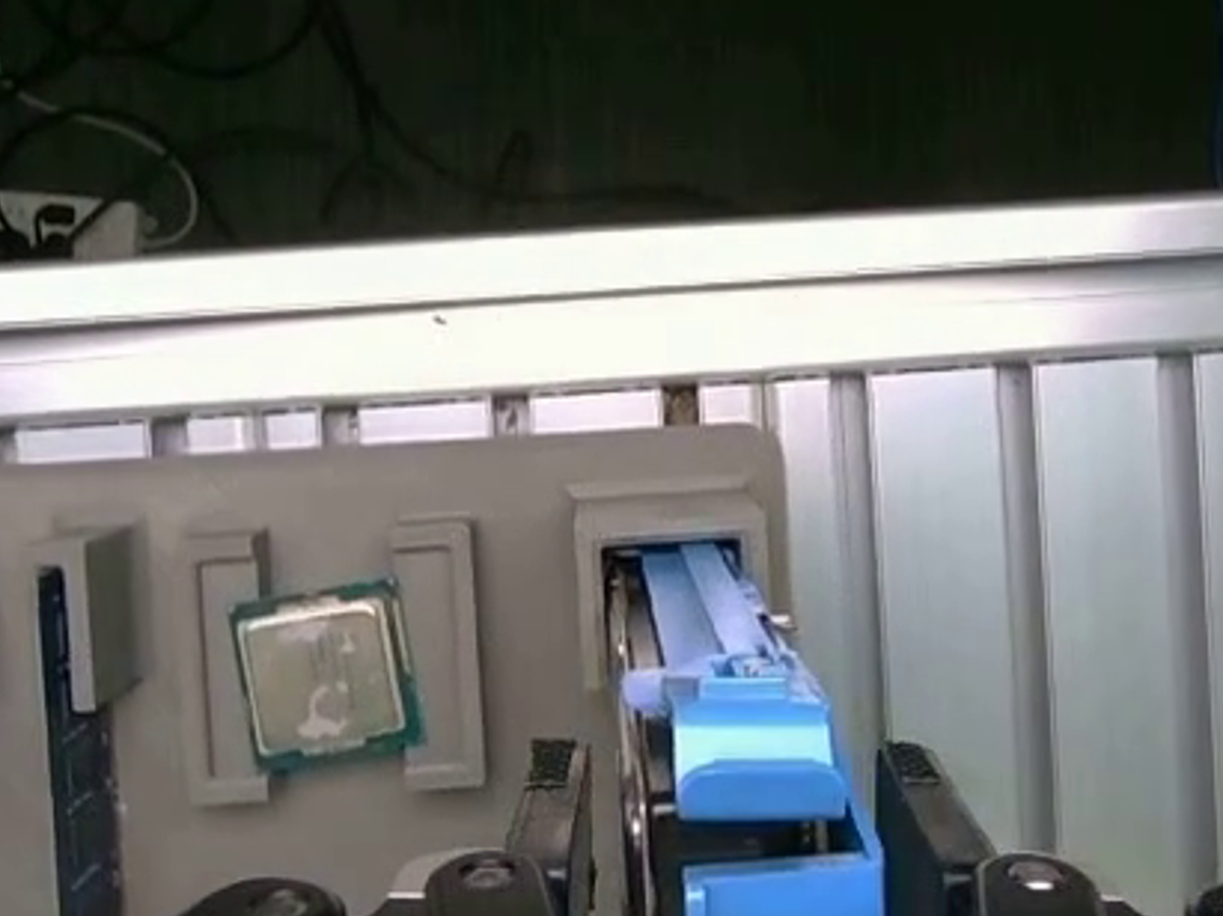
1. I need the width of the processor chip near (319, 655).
I'd say 35 millimetres.
